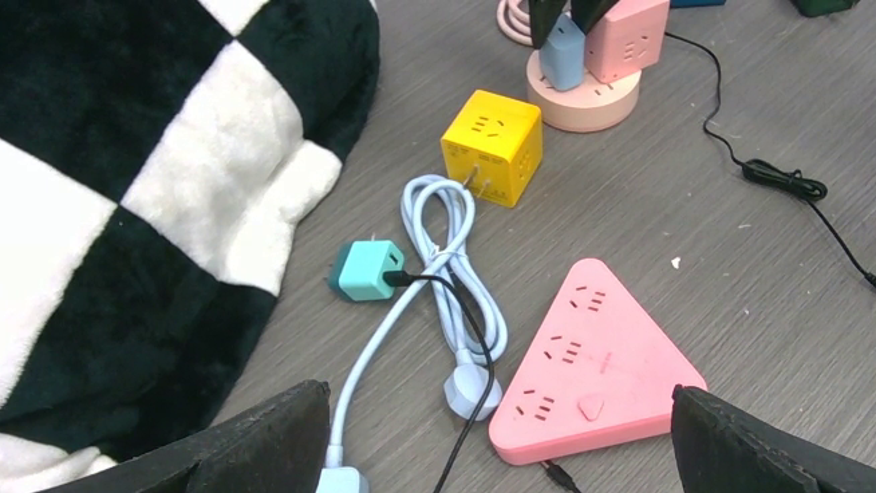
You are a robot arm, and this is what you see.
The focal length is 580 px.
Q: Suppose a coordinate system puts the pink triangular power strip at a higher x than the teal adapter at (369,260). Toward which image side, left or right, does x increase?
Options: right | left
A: right
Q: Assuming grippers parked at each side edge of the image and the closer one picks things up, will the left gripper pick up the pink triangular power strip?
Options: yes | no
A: no
